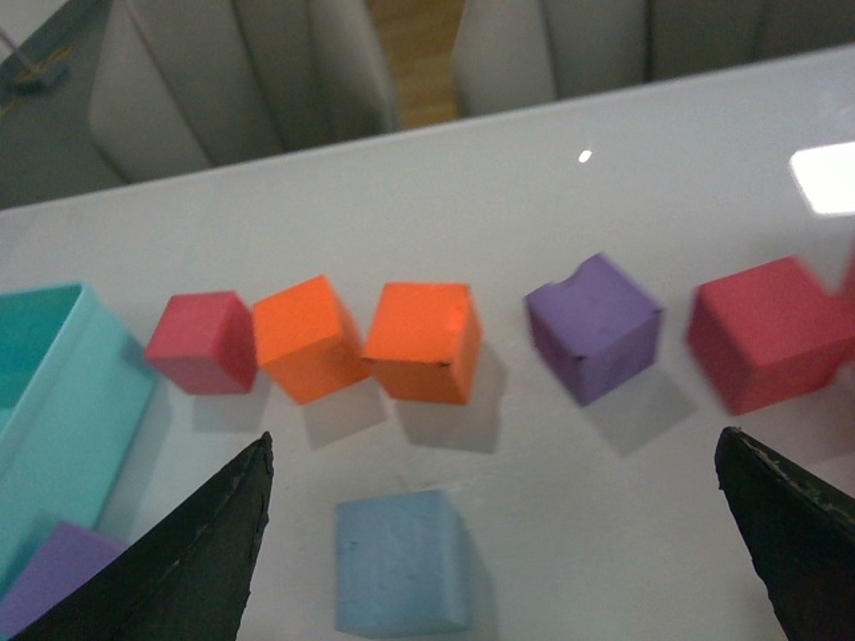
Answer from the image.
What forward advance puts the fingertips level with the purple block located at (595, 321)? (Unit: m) 0.200 meters
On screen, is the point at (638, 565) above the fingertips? no
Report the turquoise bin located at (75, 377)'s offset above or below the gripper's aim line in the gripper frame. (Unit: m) down: 0.154 meters
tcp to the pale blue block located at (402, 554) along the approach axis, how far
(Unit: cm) 9.7 centimeters
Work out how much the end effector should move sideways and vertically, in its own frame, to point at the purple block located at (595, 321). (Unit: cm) right: 9.0 centimeters, down: 8.6 centimeters
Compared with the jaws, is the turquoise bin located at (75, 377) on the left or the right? left
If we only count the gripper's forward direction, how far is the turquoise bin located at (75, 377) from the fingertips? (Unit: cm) 23.6 centimeters
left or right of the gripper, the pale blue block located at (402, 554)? left
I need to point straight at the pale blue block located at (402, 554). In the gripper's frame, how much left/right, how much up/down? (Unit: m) left: 0.021 meters, down: 0.163 meters
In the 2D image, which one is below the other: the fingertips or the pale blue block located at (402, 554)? the pale blue block located at (402, 554)
